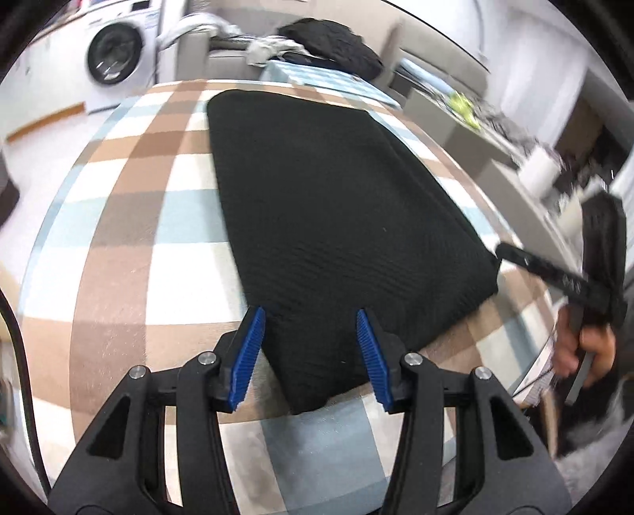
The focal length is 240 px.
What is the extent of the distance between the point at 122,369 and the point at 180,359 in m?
0.045

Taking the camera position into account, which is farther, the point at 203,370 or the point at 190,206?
the point at 190,206

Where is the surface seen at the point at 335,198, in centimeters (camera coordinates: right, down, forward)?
(2.5, -5.3, 23.2)

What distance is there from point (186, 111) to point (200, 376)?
41.8cm

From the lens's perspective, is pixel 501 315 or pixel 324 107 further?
pixel 324 107

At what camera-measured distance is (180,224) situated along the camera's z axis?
19.6cm

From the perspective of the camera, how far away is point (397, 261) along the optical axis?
0.209 metres

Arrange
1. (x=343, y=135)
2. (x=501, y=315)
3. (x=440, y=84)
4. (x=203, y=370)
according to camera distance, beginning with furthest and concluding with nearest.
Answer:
(x=440, y=84) > (x=343, y=135) > (x=501, y=315) > (x=203, y=370)

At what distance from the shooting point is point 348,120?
326 mm

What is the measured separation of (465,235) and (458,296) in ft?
0.268

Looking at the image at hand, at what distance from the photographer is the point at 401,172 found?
27.6 cm

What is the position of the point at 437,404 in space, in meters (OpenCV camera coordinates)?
(0.039, 0.046, 0.056)

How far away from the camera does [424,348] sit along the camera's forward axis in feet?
0.556

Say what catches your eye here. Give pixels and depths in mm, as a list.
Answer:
- black knit garment [337,221]: 218 mm
- checked tablecloth [131,253]: 163 mm

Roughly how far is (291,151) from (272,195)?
7.3 cm

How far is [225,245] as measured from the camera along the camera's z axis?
0.196m

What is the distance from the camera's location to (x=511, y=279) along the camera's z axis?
261mm

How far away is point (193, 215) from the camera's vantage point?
8.13 inches
